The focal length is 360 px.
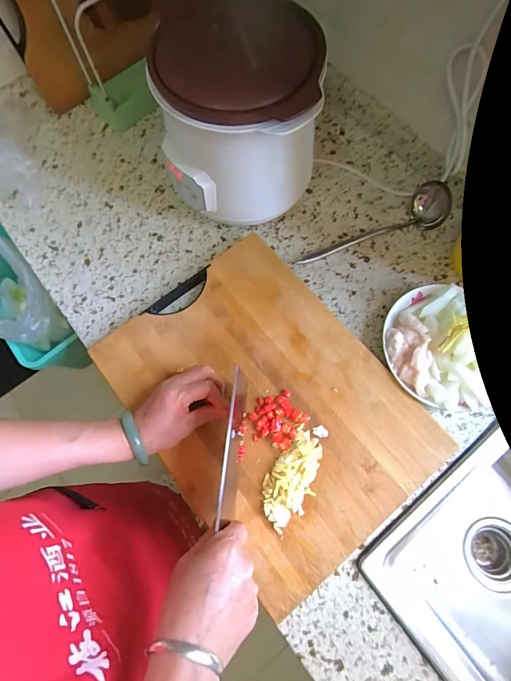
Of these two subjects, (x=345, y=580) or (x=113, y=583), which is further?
(x=345, y=580)

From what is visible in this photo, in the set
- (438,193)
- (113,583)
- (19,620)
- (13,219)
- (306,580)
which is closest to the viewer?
(19,620)

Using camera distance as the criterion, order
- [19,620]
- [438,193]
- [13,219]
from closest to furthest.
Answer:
[19,620] < [438,193] < [13,219]

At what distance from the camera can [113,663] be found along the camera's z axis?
264 millimetres

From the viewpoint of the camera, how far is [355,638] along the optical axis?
15.56 inches

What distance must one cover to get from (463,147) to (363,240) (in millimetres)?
176

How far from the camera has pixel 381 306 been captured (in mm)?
514

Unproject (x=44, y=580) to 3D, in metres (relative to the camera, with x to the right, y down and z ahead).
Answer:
(-0.151, 0.171, 0.255)

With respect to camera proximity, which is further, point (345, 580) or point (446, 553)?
point (446, 553)

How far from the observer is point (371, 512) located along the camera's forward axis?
412 millimetres

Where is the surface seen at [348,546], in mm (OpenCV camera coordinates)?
(105, 233, 402)

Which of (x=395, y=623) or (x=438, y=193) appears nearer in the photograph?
(x=395, y=623)

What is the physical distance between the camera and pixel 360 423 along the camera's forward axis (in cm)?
44.1

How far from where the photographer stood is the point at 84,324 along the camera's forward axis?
1.695 ft

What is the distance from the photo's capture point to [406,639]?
39.4 centimetres

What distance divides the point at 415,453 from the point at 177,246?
442mm

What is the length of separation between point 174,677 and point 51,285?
0.496m

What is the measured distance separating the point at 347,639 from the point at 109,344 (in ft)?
1.482

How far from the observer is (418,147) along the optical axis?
1.838 feet

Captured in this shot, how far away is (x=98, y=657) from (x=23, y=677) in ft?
0.233

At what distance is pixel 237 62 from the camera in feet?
1.225

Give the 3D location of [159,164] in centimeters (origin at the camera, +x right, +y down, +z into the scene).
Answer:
(-16.3, -29.9, 60.4)

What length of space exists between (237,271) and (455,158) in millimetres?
349
